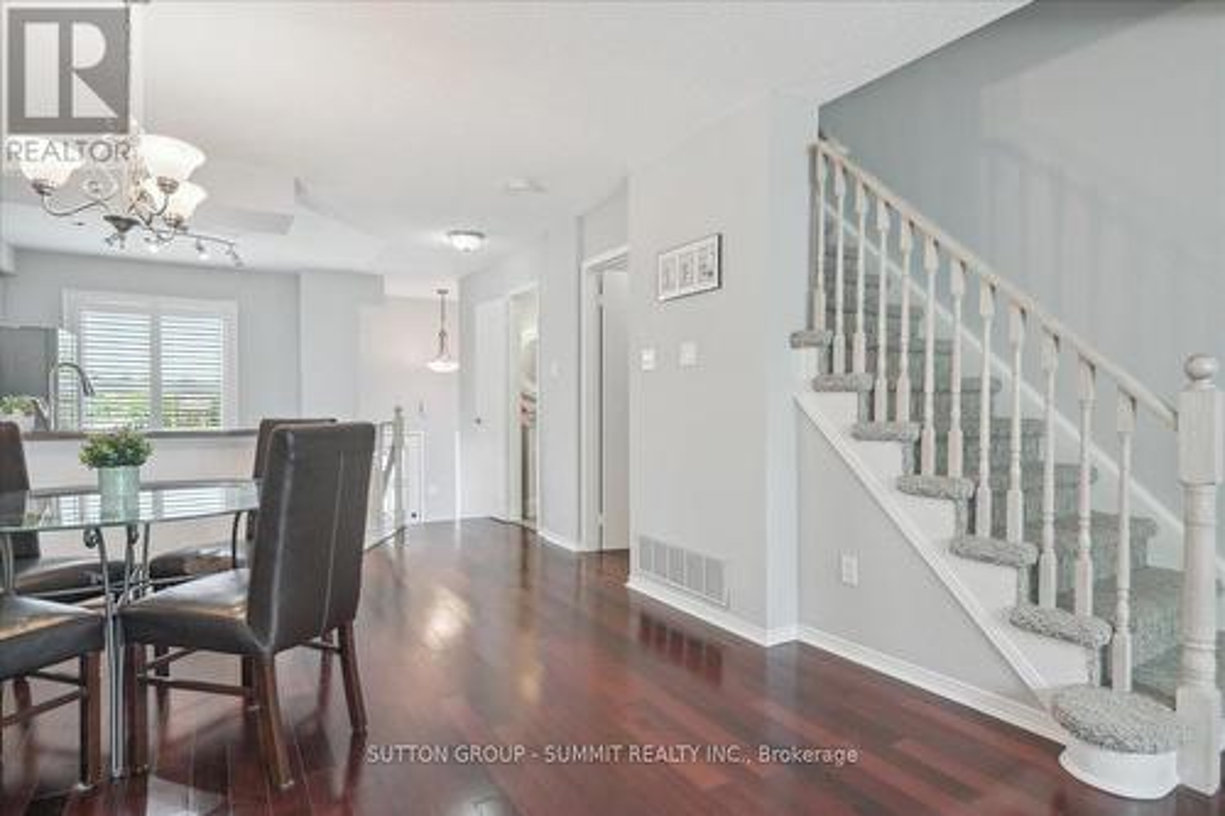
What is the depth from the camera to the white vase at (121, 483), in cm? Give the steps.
Edge pixels: (97, 482), (140, 482)
Real span parallel to the image plane: about 15.1 cm
Span in the image = 140 - 97 = 43 px
Focal length: about 680 px
Depth = focal length * real span / span in the image = 680 * 15.1 / 43 = 238.8 cm
